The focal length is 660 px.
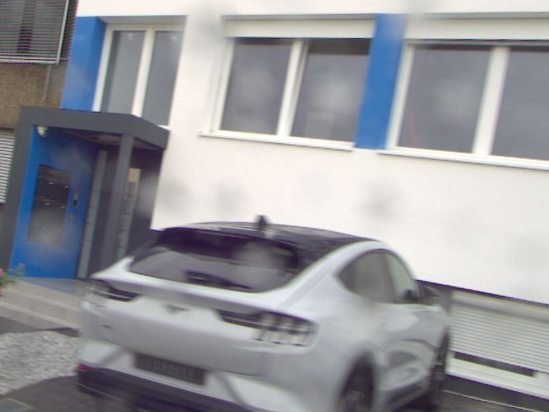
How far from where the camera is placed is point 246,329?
360cm

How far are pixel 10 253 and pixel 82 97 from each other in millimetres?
2827

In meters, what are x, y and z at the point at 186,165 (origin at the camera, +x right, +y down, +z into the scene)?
(-1.34, -0.58, 9.86)

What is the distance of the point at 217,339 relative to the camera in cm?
361

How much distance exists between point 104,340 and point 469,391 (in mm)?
5391

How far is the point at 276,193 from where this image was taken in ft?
30.3

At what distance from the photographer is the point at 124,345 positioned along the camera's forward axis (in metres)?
3.87

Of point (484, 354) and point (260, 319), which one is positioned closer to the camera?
point (260, 319)

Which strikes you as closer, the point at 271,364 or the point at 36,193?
the point at 271,364

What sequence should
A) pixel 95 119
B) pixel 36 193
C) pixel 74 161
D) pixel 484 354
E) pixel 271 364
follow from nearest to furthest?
pixel 271 364
pixel 484 354
pixel 95 119
pixel 36 193
pixel 74 161

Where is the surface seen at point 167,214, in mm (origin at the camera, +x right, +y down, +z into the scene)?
(-1631, 118, 9897)

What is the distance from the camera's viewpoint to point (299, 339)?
11.8 ft

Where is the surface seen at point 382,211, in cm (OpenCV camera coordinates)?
(136, 7, 862)

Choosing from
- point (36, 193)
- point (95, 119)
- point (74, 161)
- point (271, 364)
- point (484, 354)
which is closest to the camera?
point (271, 364)

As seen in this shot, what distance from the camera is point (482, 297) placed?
8146mm

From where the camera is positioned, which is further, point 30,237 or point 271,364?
point 30,237

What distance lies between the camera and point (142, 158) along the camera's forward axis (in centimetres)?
1078

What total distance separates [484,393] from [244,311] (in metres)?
5.29

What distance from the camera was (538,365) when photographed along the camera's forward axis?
7.95 m

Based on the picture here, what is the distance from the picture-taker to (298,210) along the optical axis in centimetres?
907

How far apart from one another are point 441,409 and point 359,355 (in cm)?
332

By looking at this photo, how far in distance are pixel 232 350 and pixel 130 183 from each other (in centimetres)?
767

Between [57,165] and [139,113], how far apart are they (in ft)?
5.11
